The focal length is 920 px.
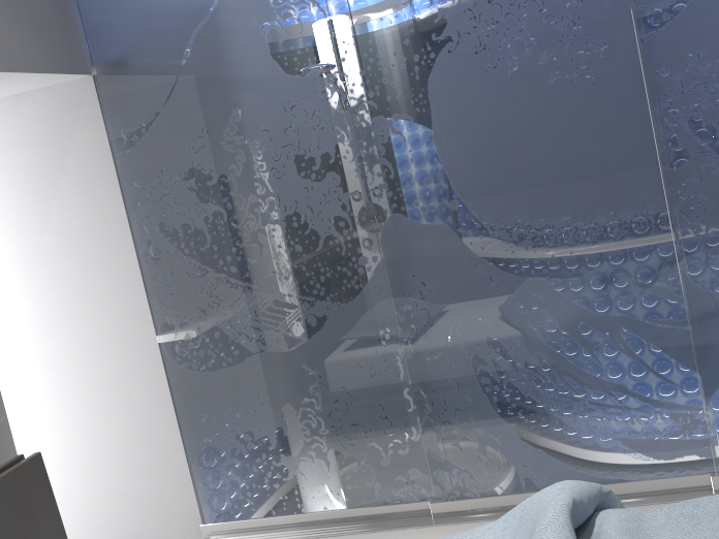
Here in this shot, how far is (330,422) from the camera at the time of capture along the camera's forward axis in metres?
3.72

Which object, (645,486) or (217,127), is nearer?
(645,486)

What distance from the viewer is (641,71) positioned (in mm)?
3108

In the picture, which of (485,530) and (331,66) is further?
(331,66)

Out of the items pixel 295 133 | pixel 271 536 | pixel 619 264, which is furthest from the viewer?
pixel 271 536

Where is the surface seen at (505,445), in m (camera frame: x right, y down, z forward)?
(0.56, 0.67, 3.51)

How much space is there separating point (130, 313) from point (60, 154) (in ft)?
2.36

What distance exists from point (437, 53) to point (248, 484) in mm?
1928

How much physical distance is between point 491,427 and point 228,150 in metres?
1.48

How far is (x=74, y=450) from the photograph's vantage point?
411 cm

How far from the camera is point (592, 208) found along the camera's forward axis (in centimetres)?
325

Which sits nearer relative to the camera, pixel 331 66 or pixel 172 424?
pixel 331 66

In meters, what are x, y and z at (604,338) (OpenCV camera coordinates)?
(0.90, 0.25, 3.32)

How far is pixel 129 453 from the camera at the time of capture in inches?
159

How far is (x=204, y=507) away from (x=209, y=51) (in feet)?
6.22

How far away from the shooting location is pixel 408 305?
11.5ft

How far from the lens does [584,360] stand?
3.36m

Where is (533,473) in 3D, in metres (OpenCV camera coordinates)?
(0.66, 0.78, 3.50)

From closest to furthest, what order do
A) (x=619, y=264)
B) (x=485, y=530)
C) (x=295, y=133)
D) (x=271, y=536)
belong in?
(x=485, y=530), (x=619, y=264), (x=295, y=133), (x=271, y=536)

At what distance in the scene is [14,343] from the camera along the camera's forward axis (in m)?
4.09

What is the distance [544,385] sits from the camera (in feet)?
11.2

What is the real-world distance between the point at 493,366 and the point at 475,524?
0.61m

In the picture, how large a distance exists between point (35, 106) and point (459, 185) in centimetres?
181
